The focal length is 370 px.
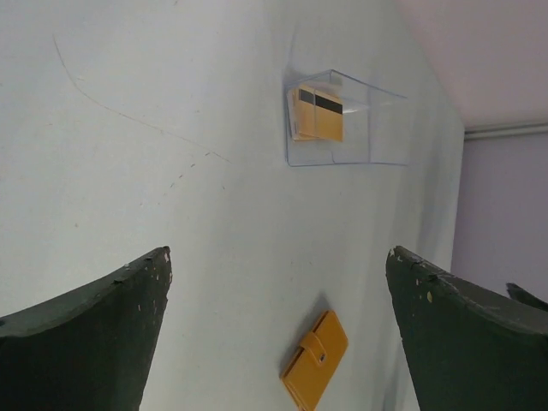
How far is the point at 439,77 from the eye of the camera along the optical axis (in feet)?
2.524

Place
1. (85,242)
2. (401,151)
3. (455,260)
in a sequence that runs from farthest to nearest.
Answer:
(455,260)
(401,151)
(85,242)

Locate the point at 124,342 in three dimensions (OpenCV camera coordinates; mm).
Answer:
(-43, 39, 105)

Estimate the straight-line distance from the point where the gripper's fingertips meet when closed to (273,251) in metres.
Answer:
0.248

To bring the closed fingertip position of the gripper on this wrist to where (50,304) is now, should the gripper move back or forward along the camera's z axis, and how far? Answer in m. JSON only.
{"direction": "back", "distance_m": 0.062}

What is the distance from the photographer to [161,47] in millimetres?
293

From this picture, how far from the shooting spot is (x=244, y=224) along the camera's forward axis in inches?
14.31

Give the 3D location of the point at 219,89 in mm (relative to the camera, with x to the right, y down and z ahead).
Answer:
(-50, -106, 338)

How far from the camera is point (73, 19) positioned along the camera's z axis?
245 mm

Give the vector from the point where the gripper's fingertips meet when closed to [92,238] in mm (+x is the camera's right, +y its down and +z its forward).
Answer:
(-127, 4, 107)

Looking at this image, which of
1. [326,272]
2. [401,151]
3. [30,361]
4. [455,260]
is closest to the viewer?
[30,361]

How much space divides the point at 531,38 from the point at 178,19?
2.041 ft

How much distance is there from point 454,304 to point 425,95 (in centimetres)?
72.3

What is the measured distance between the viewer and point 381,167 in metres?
0.582

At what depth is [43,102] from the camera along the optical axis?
233mm

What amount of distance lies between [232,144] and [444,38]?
1.742 ft

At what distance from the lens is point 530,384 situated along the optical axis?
62 mm

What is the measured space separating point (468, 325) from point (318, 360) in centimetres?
37.9

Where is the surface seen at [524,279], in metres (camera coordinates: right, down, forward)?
(0.551, 0.163, 0.793)

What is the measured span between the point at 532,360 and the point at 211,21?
34.3cm

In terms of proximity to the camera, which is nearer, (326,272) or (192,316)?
(192,316)

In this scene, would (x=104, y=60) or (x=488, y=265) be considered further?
(x=488, y=265)

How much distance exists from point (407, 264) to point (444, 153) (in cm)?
77.5

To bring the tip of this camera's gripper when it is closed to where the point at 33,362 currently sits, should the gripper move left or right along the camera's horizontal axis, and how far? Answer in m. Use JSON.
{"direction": "left", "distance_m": 0.045}

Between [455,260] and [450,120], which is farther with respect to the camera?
[455,260]

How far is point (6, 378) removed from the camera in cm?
6.1

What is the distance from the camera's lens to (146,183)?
0.937 ft
